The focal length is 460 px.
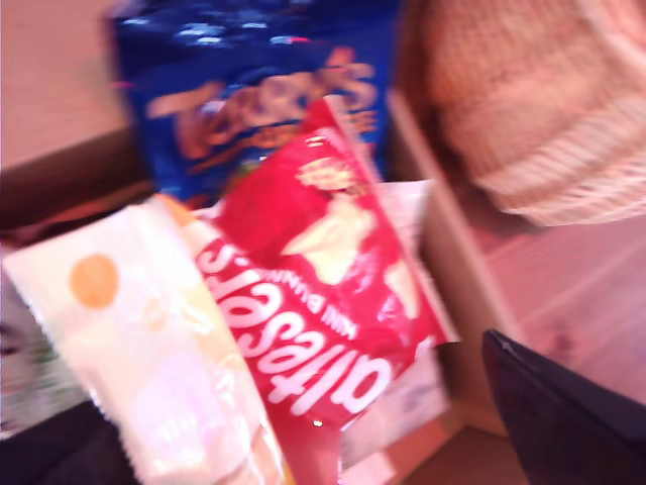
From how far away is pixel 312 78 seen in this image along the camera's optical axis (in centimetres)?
17.8

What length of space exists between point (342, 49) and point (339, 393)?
0.127 meters

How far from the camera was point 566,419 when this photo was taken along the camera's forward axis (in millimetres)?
92

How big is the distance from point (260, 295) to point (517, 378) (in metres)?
0.073

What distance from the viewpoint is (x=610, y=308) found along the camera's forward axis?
317mm

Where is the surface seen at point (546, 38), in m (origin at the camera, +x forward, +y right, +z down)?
(0.192, 0.090, -0.087)

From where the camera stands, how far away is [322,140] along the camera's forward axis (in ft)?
0.561

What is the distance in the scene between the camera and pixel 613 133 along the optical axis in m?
0.195

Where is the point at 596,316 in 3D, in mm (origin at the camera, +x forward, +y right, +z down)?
(311, 180, 46)

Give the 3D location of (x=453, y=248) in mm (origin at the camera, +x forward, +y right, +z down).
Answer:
(216, 58, 0)

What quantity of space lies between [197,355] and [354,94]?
0.131 m

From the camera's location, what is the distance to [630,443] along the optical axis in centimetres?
7.5

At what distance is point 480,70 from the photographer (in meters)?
0.226

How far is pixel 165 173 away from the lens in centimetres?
16.6

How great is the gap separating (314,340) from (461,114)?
0.162 meters

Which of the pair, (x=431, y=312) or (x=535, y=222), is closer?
(x=431, y=312)

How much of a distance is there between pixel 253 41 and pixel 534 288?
0.230m

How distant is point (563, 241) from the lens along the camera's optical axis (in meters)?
0.311

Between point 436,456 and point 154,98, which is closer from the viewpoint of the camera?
point 154,98

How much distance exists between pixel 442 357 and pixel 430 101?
5.95 inches

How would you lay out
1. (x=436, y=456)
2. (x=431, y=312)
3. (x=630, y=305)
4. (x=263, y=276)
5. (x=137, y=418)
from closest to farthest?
(x=137, y=418), (x=263, y=276), (x=431, y=312), (x=436, y=456), (x=630, y=305)

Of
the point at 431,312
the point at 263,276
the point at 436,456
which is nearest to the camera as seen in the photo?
the point at 263,276

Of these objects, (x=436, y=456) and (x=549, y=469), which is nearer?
(x=549, y=469)
